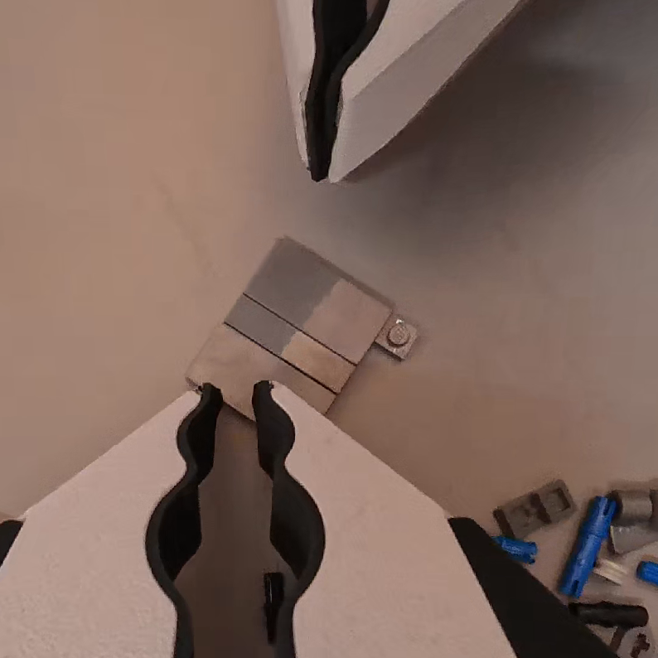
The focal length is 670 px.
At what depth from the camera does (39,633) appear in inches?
2.66

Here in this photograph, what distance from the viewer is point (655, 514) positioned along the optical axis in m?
0.16

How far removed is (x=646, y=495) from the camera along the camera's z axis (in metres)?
0.16

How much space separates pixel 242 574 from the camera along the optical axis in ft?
0.48

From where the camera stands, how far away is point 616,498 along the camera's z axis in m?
0.16
